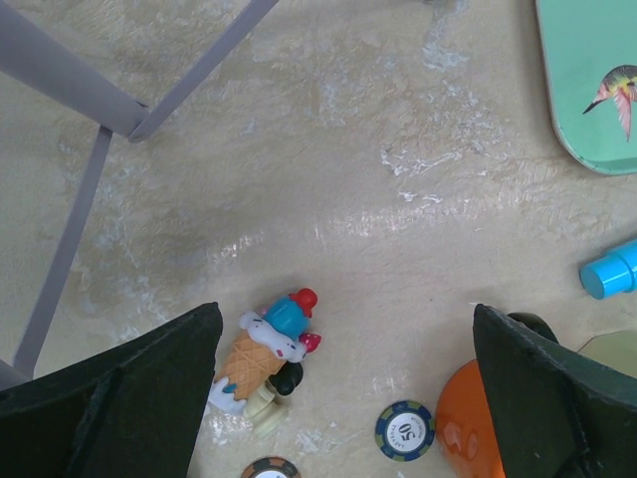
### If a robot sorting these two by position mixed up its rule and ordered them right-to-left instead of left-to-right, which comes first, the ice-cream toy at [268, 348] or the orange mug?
the orange mug

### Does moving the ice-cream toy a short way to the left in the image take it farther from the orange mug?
yes

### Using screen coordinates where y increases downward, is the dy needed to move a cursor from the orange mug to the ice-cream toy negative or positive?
negative

